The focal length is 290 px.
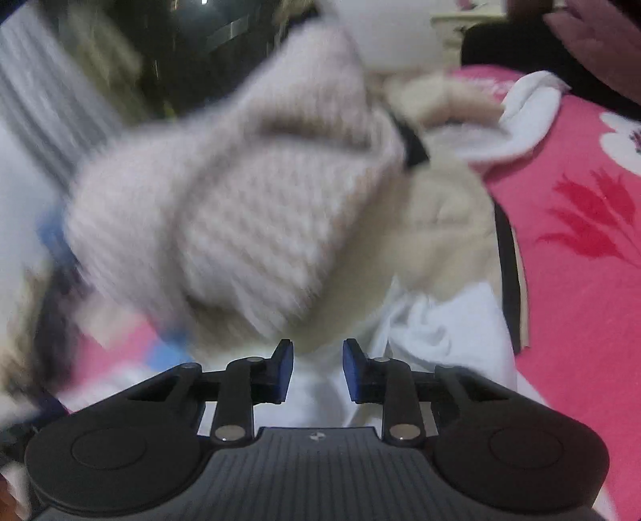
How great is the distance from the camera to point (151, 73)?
1966 mm

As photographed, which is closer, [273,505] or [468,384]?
[273,505]

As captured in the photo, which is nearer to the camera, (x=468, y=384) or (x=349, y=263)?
(x=468, y=384)

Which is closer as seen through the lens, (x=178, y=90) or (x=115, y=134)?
(x=115, y=134)

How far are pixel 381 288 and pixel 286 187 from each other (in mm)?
76

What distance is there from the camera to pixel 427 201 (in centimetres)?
16.8

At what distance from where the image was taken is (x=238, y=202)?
0.494 ft

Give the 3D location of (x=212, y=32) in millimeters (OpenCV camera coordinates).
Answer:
(-1015, -2293, 2014)

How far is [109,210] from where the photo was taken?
177 mm

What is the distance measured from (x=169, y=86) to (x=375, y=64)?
219.4cm

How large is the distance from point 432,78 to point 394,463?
0.286 meters

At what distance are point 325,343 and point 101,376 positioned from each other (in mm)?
353

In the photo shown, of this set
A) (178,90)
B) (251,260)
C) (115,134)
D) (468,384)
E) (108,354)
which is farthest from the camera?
(178,90)

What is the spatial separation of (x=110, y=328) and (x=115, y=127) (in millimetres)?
1254

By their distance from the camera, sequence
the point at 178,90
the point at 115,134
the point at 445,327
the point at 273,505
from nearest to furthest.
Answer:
the point at 273,505 < the point at 445,327 < the point at 115,134 < the point at 178,90

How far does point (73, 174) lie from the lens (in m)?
1.112

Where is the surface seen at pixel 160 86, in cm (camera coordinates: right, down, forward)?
(-156.0, -183.1, 220.2)

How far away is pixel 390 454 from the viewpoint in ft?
0.165

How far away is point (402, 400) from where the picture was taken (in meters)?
0.072

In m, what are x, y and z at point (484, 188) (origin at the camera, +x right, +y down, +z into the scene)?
(0.106, -0.055, 0.166)

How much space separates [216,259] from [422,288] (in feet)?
0.391

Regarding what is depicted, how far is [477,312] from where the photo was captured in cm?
11.8

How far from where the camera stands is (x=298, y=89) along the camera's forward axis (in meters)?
0.165
